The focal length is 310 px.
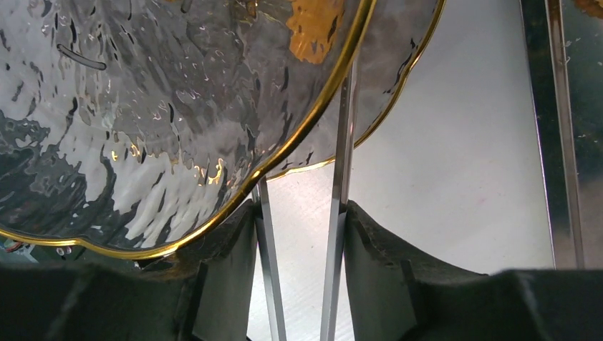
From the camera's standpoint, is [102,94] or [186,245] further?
[102,94]

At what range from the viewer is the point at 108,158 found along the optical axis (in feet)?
0.418

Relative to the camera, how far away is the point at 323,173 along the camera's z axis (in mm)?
226

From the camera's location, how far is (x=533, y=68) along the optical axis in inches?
6.61

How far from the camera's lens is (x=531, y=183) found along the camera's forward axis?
189mm

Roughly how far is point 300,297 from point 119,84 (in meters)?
0.224

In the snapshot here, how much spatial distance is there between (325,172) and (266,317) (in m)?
0.165

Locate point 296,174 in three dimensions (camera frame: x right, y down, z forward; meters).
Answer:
(-0.003, 0.003, 0.233)

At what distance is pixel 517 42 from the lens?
0.166 metres

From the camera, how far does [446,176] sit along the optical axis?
0.202 metres

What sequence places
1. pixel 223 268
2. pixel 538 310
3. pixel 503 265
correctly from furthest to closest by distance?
pixel 503 265
pixel 223 268
pixel 538 310

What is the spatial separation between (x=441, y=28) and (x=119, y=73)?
167 millimetres

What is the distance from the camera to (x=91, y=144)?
5.07 inches

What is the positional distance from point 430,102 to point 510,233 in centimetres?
10.5

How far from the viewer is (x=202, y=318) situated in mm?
63

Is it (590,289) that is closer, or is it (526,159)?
(590,289)

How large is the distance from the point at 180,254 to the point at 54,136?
3.55 inches

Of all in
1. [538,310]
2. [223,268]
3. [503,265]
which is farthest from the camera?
[503,265]

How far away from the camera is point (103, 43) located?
0.122m

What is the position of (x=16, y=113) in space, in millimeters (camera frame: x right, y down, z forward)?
(-114, -23, 123)

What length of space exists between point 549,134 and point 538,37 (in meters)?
0.055

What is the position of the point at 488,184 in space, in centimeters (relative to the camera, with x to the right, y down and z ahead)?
(12.1, 0.9, 19.7)

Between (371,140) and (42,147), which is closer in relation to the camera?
(42,147)
